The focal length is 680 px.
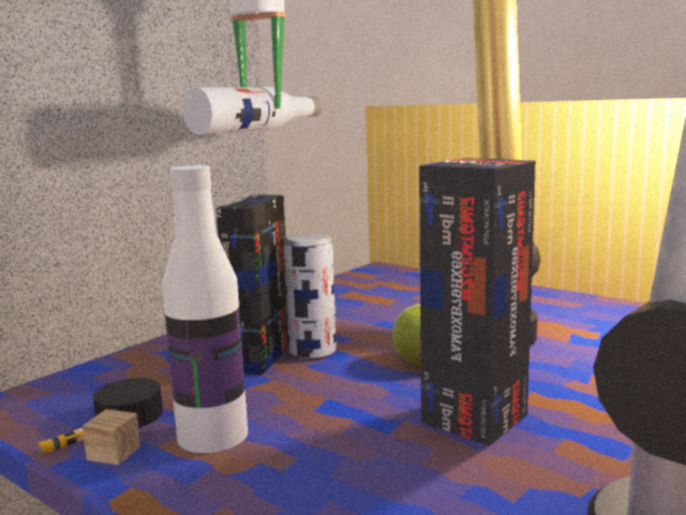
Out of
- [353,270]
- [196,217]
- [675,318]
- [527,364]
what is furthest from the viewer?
[353,270]

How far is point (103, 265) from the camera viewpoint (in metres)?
1.074

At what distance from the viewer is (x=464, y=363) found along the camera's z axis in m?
0.551

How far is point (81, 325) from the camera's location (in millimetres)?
1058

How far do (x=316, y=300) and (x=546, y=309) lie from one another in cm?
33.9

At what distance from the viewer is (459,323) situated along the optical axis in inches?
21.54

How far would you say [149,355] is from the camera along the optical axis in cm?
77.6

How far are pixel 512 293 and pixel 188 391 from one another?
274 millimetres

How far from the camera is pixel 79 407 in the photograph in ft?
2.131

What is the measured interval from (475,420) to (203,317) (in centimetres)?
23.6

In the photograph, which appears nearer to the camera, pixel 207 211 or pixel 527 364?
pixel 207 211

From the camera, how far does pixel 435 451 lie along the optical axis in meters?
0.547

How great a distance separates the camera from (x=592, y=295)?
94.3 centimetres

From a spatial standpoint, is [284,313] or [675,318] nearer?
[675,318]

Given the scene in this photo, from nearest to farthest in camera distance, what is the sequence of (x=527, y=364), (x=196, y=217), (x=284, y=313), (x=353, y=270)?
(x=196, y=217) → (x=527, y=364) → (x=284, y=313) → (x=353, y=270)

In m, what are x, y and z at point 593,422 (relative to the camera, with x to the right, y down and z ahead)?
(0.217, 0.142, 0.586)

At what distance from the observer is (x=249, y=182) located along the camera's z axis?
1298 mm

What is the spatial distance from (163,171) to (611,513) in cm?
92.1

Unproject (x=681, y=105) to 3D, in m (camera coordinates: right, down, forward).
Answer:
(0.415, -0.186, 0.831)

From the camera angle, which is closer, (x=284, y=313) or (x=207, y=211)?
(x=207, y=211)

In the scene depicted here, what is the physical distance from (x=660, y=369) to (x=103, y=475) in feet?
1.346

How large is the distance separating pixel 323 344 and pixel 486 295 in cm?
26.1

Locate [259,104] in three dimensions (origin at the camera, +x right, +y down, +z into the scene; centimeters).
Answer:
(-11.4, -21.0, 93.0)
